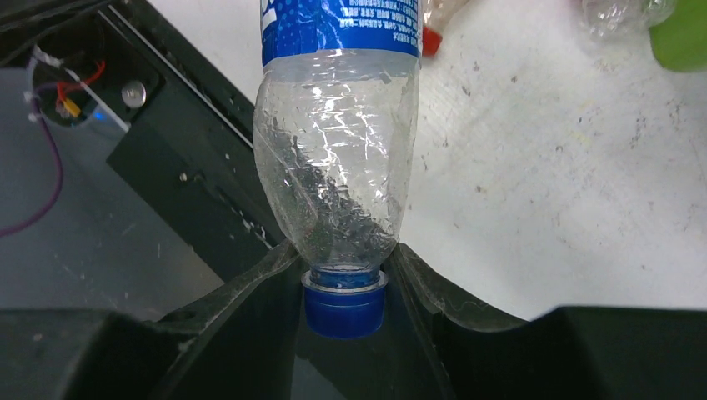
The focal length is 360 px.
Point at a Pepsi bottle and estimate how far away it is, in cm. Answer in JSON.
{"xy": [333, 184], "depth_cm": 11.3}
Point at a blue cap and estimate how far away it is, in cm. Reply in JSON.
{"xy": [343, 302], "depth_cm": 11.7}
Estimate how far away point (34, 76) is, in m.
0.424
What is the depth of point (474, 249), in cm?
36.3
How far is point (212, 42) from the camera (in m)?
0.387
